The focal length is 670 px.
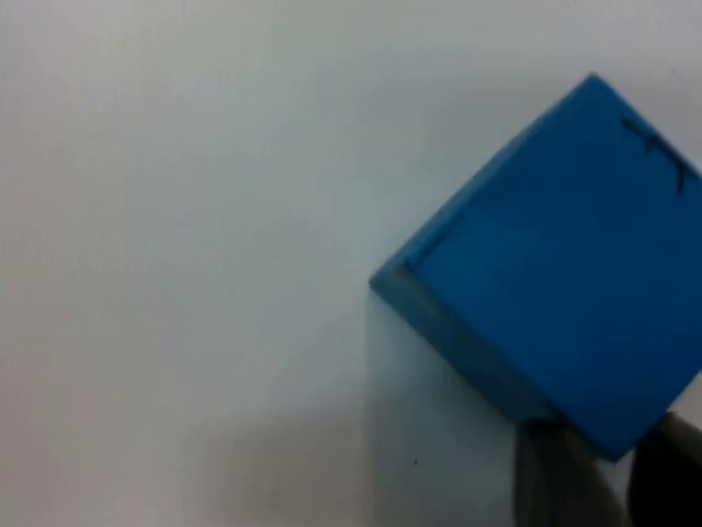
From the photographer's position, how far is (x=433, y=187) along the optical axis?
0.532 feet

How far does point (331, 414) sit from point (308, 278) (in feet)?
0.106

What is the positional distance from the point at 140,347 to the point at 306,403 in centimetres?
4.0

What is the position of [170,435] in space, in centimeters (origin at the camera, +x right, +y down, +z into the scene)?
(-4.0, 3.5, 15.1)

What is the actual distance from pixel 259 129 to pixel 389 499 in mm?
92

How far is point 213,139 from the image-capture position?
15.7 cm

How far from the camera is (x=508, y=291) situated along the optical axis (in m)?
0.109

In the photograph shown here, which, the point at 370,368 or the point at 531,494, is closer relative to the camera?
the point at 531,494

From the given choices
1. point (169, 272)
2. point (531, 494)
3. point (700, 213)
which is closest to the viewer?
point (531, 494)

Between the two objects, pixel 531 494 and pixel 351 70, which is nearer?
pixel 531 494

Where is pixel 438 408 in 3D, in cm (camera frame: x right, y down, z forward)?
(2.1, 3.0, 15.9)

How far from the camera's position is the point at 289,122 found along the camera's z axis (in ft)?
0.522

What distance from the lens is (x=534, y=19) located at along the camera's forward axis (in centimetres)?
16.8

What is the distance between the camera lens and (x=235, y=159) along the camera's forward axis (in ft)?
0.516

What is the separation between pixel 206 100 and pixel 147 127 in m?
0.015

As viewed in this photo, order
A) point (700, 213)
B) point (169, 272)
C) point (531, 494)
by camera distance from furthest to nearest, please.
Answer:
point (169, 272), point (700, 213), point (531, 494)

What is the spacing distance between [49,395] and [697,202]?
13.6 cm

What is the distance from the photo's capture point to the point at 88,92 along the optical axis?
0.155 meters

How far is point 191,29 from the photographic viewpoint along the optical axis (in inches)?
6.23

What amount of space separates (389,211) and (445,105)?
0.097ft

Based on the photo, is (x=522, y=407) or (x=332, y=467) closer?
(x=522, y=407)

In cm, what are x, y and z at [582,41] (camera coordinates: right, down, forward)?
(5.8, -6.0, 16.9)

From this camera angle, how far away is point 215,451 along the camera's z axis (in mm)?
152
